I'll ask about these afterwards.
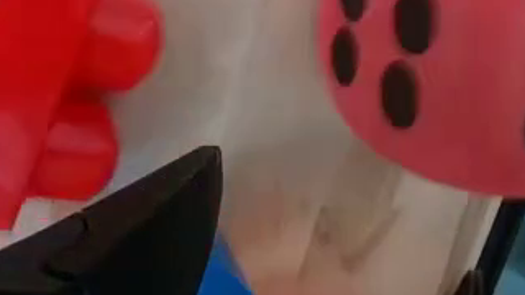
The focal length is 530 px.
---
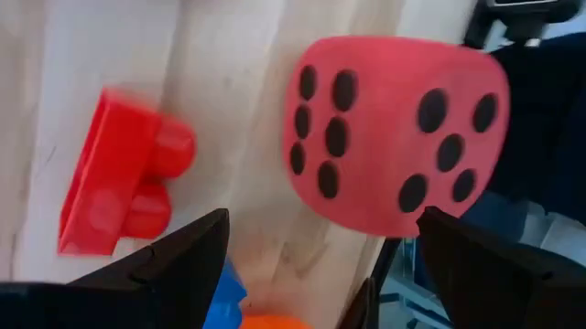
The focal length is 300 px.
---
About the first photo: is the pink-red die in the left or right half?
right
